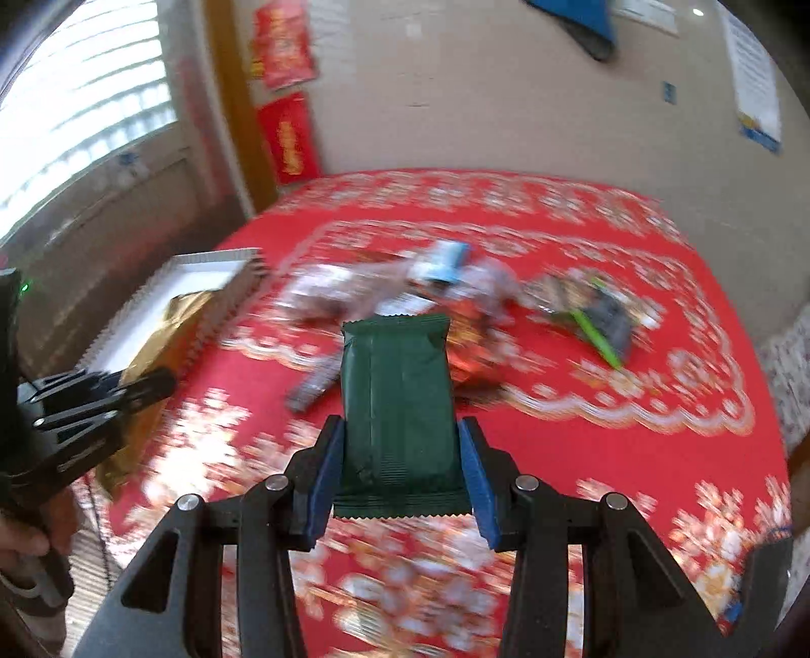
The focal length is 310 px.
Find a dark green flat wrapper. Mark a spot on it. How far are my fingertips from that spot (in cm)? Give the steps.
Where the fingertips would meet: at (404, 427), depth ≈ 12.9 cm
Dark green flat wrapper: at (398, 400), depth ≈ 12.0 cm
Forward = object depth - fingertip depth = 12.0 - 12.9 = -0.9 cm
Right of the fingertips ≈ -0.2 cm
Down from the fingertips ≈ -1.4 cm
Total distance = √(forward² + right² + down²) = √((-0.9)² + (-0.2)² + (-1.4)²) = 1.7 cm
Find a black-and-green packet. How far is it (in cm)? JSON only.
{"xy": [603, 324], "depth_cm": 21.0}
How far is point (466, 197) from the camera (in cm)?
47.8
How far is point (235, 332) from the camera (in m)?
0.303
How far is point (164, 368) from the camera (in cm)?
16.6
